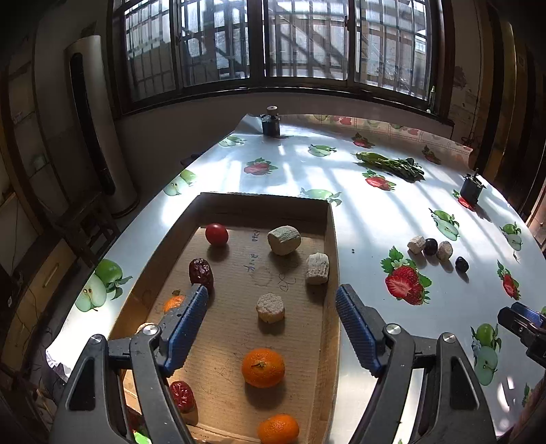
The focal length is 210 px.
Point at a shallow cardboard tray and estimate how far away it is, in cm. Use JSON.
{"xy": [307, 333], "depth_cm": 18.9}
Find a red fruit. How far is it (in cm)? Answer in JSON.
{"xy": [399, 287], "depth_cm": 22.2}
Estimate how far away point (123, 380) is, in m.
0.135
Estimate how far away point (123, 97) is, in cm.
126.9
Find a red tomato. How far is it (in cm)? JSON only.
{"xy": [217, 235], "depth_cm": 26.3}
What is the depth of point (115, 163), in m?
1.377
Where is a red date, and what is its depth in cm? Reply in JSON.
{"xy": [200, 268], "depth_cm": 22.0}
